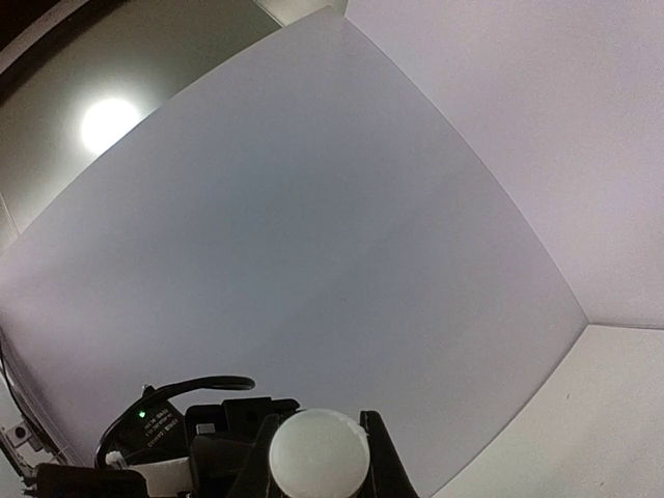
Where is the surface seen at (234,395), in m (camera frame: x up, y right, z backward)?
(-0.258, -0.158, -0.581)

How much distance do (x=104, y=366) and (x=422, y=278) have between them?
632 mm

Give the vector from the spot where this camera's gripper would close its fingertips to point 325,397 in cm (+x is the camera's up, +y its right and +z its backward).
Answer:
(-21.3, 0.2, -51.0)

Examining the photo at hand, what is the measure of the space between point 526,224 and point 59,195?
992 mm

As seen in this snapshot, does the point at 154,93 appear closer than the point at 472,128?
No

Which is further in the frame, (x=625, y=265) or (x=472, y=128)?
(x=472, y=128)

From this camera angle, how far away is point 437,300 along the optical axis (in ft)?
2.115

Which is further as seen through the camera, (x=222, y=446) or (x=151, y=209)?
(x=151, y=209)

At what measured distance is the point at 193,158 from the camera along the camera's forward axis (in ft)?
2.076

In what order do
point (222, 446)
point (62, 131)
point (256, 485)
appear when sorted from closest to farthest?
point (256, 485) → point (222, 446) → point (62, 131)

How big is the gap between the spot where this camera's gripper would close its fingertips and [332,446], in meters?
0.042

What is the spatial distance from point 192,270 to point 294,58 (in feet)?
1.568

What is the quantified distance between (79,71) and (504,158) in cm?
148.1

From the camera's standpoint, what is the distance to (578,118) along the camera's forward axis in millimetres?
425

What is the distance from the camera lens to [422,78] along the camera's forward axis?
0.668 metres

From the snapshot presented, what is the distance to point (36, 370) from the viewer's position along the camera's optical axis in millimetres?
547

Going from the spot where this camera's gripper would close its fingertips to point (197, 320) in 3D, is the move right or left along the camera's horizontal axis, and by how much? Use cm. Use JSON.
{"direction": "left", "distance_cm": 22.5}

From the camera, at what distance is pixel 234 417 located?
0.169m

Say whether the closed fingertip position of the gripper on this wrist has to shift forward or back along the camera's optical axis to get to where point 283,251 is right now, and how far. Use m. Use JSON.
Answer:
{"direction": "forward", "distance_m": 0.535}

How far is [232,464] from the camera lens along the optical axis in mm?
120

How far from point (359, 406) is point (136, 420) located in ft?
1.592

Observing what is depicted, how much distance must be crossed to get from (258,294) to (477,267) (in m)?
0.422

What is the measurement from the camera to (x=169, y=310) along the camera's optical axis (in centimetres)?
59.5

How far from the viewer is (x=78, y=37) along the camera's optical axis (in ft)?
3.537

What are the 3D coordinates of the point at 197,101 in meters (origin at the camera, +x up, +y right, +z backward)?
(0.300, -0.257, -0.648)

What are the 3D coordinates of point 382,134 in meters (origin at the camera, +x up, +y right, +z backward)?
(0.228, 0.114, -0.675)

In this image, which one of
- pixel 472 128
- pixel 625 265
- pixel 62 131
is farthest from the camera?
pixel 62 131
